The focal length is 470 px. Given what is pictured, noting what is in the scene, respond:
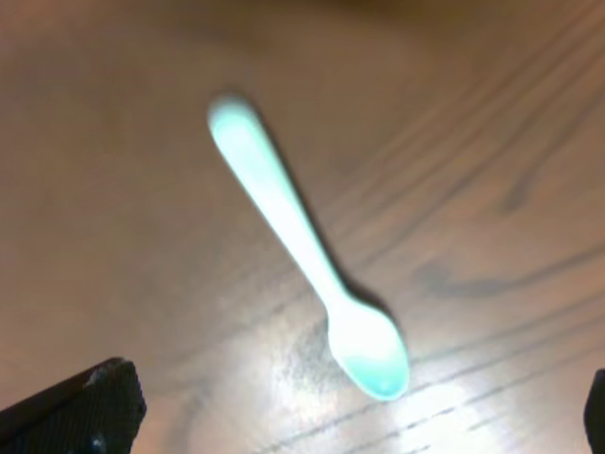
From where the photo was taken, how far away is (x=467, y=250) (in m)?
0.220

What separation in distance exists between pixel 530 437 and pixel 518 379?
0.118 ft

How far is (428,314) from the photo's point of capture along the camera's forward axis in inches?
9.01

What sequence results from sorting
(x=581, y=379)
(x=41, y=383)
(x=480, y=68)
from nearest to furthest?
(x=480, y=68), (x=581, y=379), (x=41, y=383)

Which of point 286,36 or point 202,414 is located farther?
point 202,414

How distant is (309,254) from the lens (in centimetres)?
22.3

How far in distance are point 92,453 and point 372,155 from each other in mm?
163

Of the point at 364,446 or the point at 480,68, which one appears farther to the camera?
the point at 364,446

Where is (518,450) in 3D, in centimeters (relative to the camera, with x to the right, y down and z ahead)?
(11.7, 12.1, 24.1)

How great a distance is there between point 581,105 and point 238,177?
160 millimetres

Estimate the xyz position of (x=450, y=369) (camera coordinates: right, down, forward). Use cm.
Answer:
(7.6, 7.3, 23.4)

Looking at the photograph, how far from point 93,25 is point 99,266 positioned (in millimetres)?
110

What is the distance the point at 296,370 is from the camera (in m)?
0.242

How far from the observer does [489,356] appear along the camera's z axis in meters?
0.231

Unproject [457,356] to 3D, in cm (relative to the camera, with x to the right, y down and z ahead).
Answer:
(7.9, 6.6, 23.2)

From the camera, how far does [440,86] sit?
20.5 cm

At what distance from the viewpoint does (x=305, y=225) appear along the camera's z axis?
0.221 metres

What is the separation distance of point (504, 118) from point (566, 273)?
8.3cm

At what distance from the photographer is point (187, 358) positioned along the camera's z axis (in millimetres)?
246

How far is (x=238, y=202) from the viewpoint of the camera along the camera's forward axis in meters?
0.226

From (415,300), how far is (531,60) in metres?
0.124

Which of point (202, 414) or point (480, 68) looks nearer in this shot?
point (480, 68)

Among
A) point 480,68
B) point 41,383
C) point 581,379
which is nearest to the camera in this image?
point 480,68
